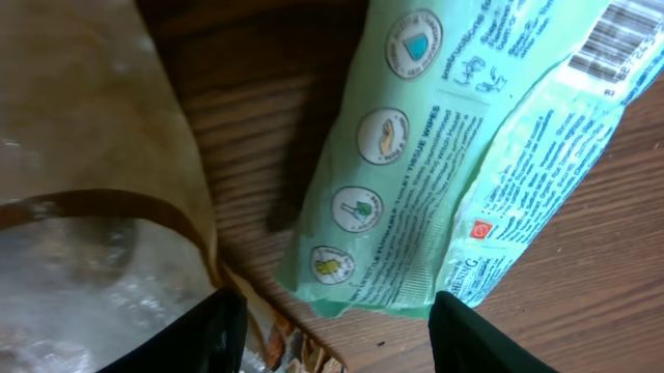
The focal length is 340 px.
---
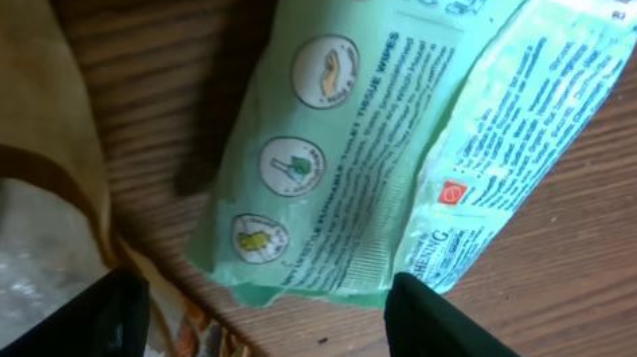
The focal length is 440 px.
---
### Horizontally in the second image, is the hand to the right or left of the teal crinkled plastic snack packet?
left

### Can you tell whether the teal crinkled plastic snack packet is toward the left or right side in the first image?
right

